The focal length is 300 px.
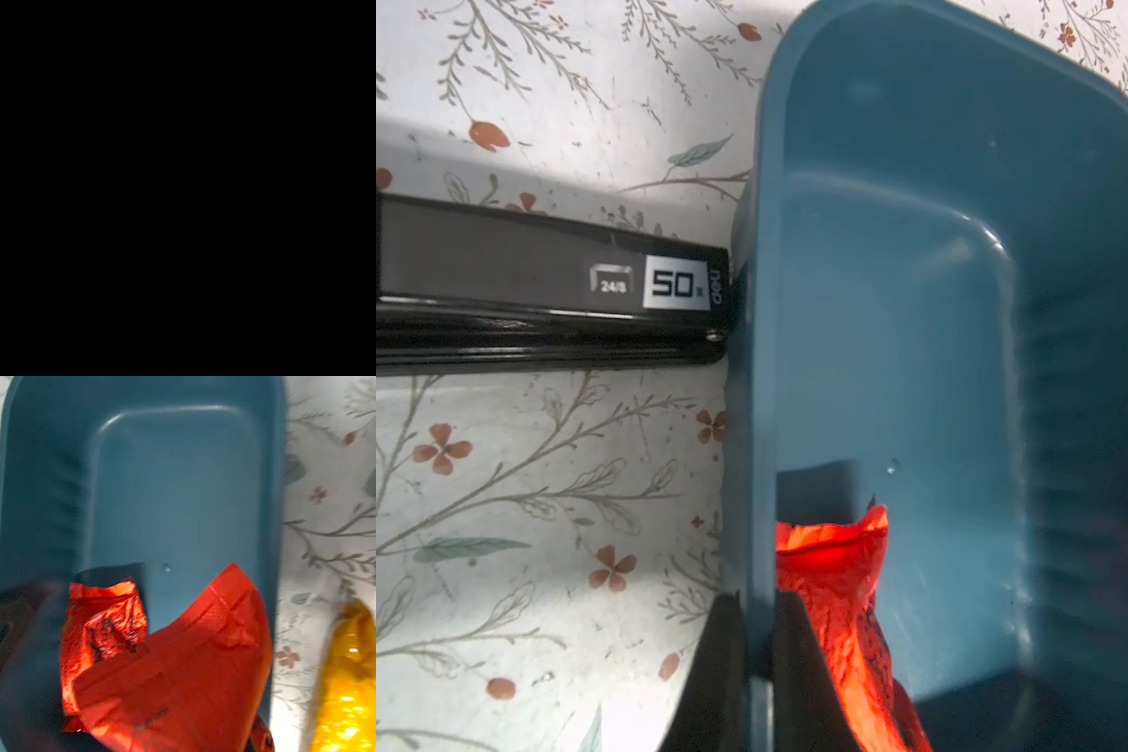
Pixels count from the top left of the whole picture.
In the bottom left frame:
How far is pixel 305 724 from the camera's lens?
189mm

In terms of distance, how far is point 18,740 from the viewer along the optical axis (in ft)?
0.644

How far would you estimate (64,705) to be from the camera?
0.218 meters

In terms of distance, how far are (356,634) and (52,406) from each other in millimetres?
225

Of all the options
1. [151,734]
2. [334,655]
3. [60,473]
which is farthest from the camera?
[60,473]

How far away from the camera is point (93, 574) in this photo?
9.44 inches

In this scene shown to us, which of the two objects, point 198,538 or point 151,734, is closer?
point 151,734

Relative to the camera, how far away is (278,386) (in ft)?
0.451

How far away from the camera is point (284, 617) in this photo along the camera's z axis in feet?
0.642

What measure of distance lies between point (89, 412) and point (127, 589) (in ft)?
0.391

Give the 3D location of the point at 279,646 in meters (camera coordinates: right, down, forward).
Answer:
(0.062, 0.052, 0.197)

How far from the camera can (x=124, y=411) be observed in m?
0.235

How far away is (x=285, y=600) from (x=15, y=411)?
0.193m

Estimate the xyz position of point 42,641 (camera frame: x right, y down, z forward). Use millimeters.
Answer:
(-95, 49, 215)

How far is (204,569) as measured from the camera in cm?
21.4

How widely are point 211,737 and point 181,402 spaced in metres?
0.208

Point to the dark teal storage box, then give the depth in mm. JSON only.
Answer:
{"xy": [169, 467], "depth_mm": 226}

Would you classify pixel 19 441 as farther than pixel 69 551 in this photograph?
No
